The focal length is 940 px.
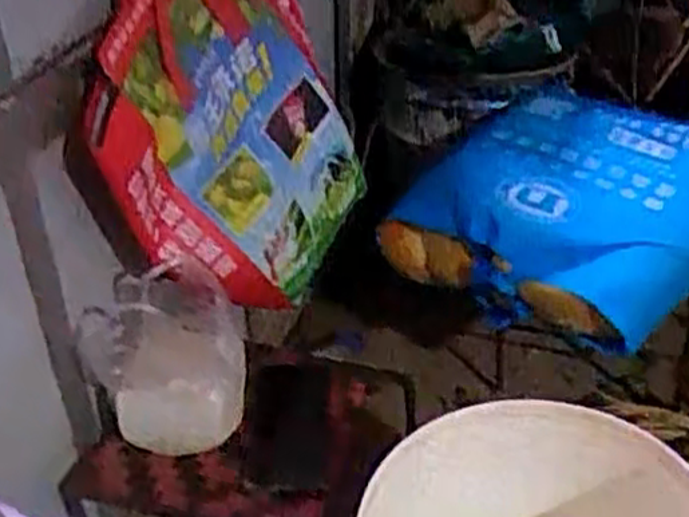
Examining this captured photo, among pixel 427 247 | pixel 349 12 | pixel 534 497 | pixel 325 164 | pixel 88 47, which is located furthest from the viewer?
pixel 349 12

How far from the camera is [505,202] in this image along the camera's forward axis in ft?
3.30

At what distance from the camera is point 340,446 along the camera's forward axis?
2.988 ft

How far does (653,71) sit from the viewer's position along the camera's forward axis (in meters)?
1.24

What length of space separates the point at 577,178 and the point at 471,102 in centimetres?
24.2

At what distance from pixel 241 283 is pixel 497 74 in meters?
0.50

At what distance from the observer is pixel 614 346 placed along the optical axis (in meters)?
0.92

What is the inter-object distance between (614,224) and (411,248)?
0.740ft

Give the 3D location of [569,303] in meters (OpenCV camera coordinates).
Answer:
(0.227, 0.045, 0.940)

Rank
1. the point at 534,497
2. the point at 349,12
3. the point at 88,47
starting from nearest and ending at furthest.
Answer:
the point at 88,47, the point at 534,497, the point at 349,12

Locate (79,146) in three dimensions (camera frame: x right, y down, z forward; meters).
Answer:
(-0.200, -0.084, 0.716)

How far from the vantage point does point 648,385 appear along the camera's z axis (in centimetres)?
116.3

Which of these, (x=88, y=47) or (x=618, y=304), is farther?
(x=618, y=304)

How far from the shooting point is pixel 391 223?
105.8 cm

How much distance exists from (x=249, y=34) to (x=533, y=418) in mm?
405

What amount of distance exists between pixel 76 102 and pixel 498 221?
0.44 metres

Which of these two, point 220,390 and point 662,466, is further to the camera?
point 220,390

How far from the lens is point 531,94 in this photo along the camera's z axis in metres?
1.20

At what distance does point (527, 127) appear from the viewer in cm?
110.1

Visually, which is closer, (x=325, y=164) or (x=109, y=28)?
(x=109, y=28)

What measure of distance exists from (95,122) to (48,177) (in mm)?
81

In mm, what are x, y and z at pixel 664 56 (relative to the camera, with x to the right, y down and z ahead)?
(410, -259, 1188)

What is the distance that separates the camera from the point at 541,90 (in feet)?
3.93
